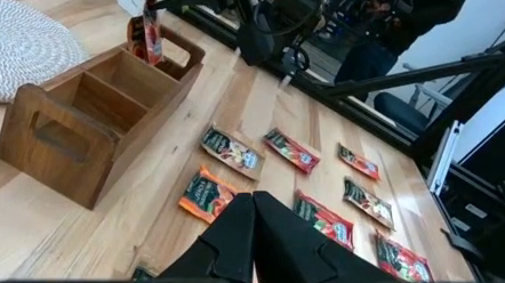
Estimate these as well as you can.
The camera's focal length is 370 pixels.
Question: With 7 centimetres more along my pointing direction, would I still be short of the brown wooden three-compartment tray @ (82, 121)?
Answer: Yes.

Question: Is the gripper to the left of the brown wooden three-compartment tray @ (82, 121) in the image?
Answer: No.

